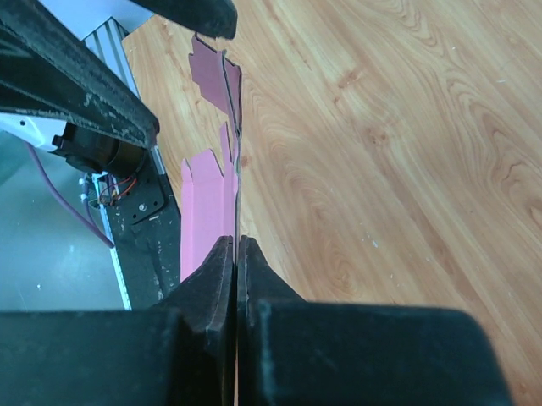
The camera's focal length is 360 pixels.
Between the surface at (351,239) and the surface at (342,145), the distance is 116 millimetres.
Along the depth axis, the surface at (30,175) lies beyond the surface at (405,178) by 213 millimetres.
The surface at (342,145) and the surface at (89,231) differ in depth, and the closer of them is the surface at (342,145).
The distance between the lens and the surface at (283,205) is 461 millimetres.
The surface at (351,239) has a depth from the camera of 425 millimetres.
The z-distance from the camera to the surface at (360,200) is 431 millimetres.
